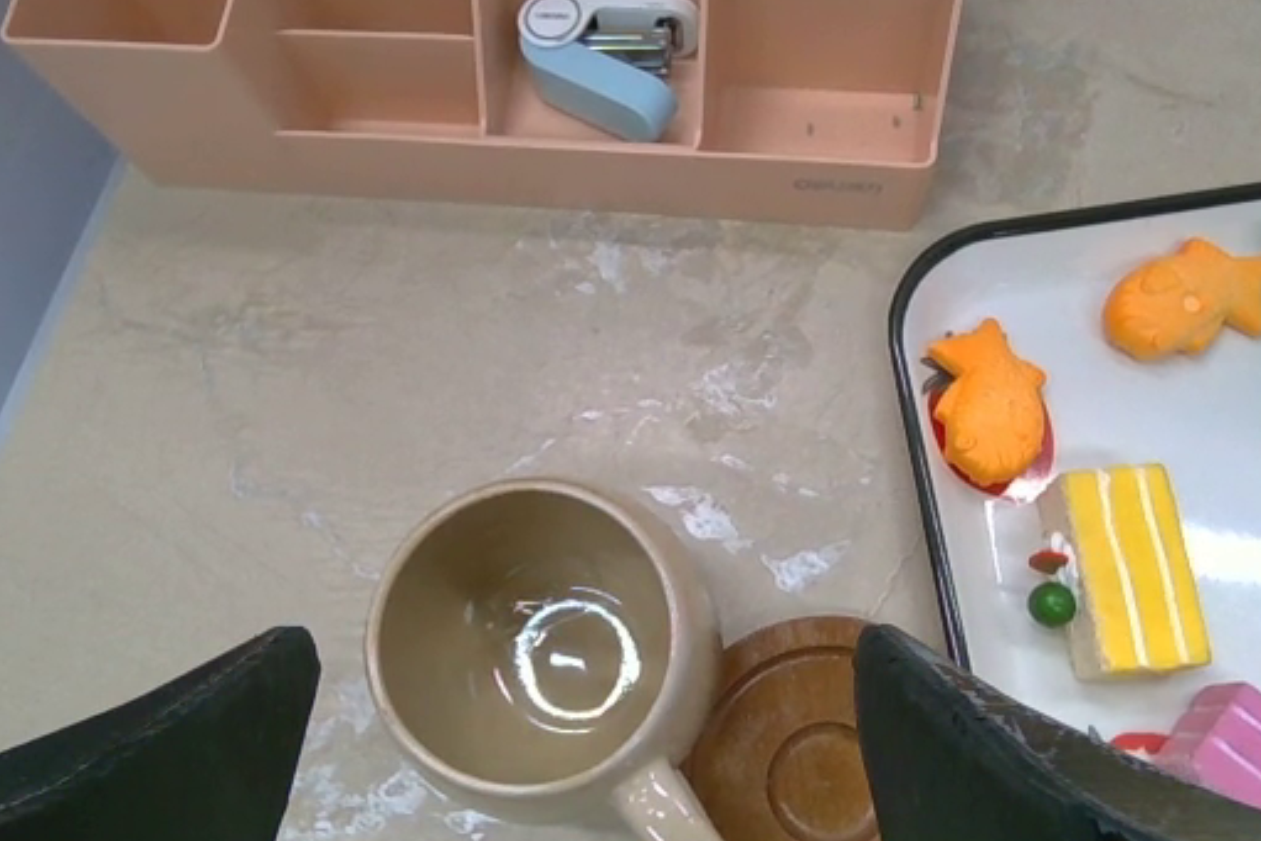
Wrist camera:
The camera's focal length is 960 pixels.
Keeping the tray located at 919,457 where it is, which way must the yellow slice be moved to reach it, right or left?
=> Left
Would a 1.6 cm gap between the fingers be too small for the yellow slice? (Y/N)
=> Y
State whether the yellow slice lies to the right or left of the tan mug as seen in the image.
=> Right
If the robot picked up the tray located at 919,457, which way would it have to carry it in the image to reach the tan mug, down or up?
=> Down
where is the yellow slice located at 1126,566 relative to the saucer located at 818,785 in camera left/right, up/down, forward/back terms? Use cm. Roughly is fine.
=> Right by 9 cm; up by 7 cm; back by 2 cm
